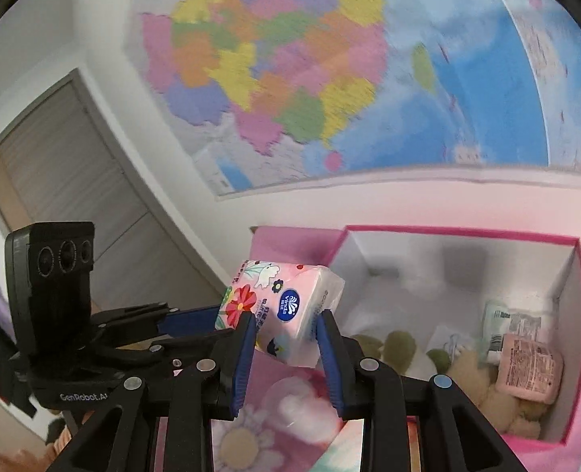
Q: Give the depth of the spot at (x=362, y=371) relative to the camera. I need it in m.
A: Depth: 0.071 meters.
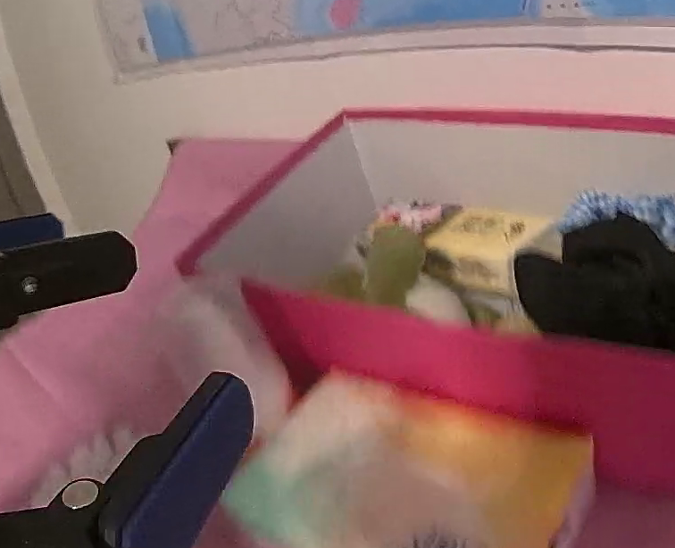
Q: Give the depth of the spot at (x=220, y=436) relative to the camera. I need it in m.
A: Depth: 0.097 meters.
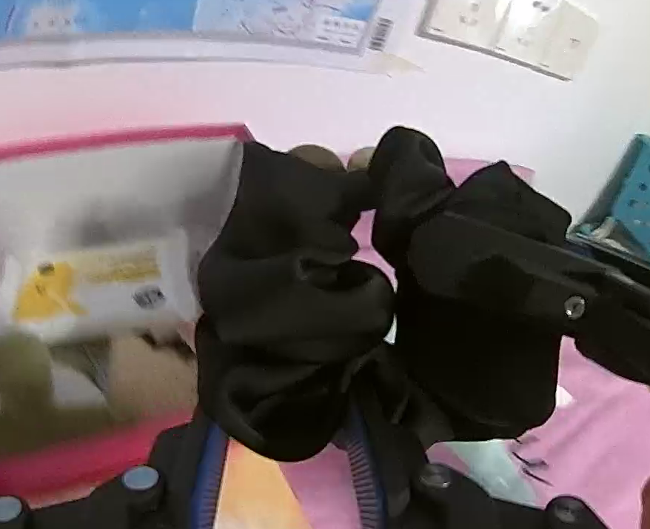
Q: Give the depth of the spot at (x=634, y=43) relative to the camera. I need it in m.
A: Depth: 0.449 meters.
